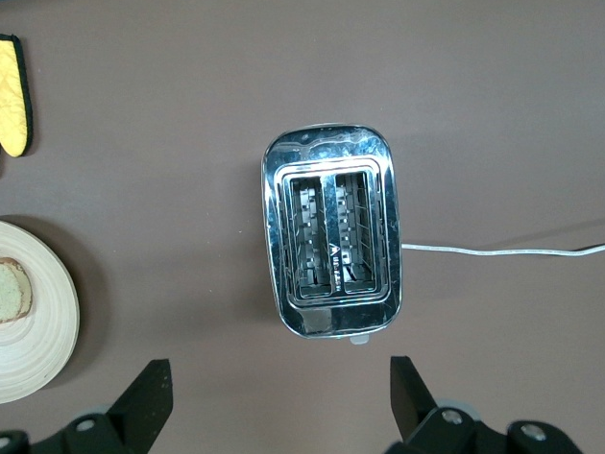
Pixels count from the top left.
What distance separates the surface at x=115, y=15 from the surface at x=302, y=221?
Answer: The surface at x=302, y=221 lies at a distance from the surface at x=115, y=15 of about 0.438 metres.
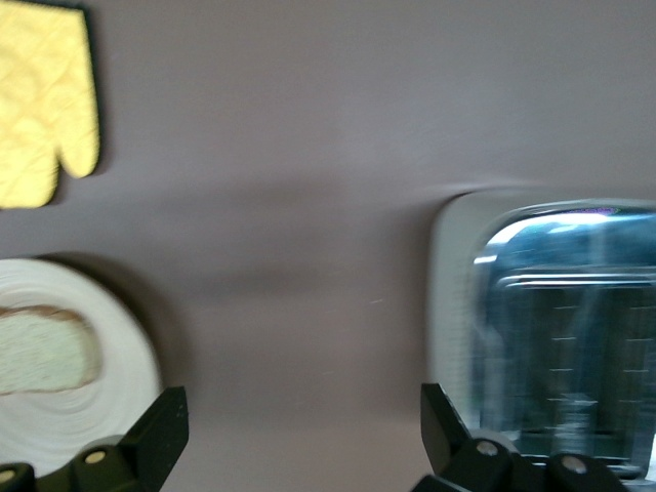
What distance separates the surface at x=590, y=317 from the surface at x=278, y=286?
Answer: The surface at x=278, y=286 lies at a distance from the surface at x=590, y=317 of about 0.315 metres.
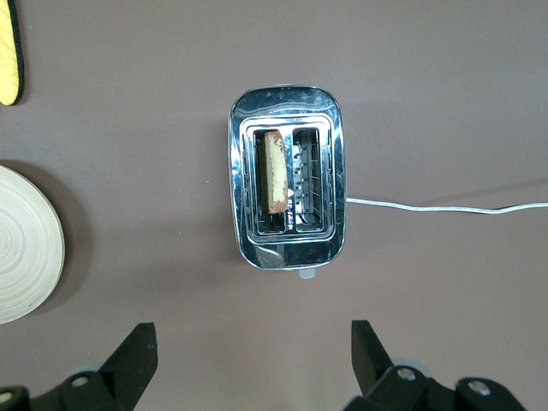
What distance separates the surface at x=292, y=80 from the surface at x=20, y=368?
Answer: The surface at x=20, y=368 lies at a distance from the surface at x=292, y=80 of about 0.773 metres.
